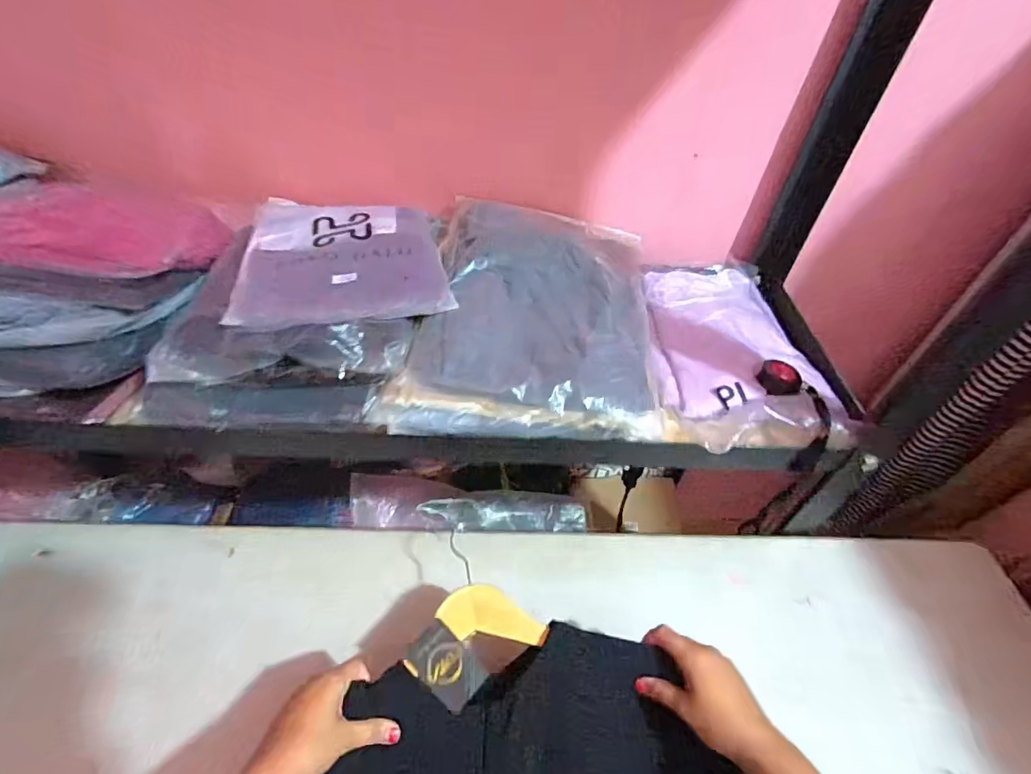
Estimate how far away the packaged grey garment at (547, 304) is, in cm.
66.2
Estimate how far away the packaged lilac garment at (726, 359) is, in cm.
70.1
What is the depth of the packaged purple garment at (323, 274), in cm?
66.2
